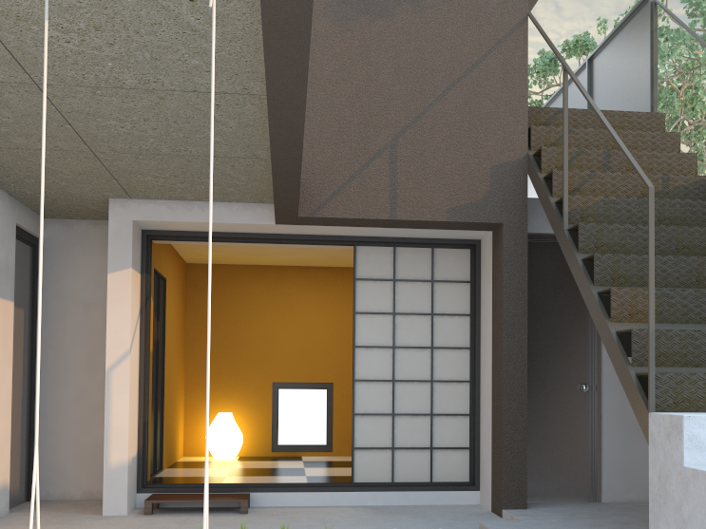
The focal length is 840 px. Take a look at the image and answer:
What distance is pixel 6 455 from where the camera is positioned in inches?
226

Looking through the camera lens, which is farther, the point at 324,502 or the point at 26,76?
the point at 324,502

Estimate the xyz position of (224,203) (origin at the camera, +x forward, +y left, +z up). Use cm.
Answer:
(603, 90, 42)

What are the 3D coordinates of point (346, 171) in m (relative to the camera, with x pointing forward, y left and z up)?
(5.81, 0.04, 0.63)

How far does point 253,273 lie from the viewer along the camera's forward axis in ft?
30.0

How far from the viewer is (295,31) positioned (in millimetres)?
2802

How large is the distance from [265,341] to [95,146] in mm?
4615

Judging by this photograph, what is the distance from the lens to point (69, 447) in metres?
6.49

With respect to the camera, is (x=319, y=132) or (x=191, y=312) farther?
(x=191, y=312)

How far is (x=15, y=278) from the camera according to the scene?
20.3 ft

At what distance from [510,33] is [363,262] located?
1.96 m

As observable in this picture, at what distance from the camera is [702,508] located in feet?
10.5

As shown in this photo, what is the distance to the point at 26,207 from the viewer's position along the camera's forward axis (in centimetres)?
629

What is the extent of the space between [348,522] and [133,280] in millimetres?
2260

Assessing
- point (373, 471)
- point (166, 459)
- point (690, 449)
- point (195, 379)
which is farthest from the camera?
point (195, 379)

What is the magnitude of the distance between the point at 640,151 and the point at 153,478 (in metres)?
4.50

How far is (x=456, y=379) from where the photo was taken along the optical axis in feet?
21.2

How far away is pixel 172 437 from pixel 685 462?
220 inches

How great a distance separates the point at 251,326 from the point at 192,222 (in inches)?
125

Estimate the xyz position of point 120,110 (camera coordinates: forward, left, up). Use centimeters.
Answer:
(409, 109, 71)

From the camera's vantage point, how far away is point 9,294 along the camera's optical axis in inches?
232

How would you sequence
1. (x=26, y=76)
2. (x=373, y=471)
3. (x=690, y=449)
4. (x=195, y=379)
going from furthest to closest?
(x=195, y=379) > (x=373, y=471) > (x=26, y=76) > (x=690, y=449)

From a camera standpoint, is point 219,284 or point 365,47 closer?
point 365,47
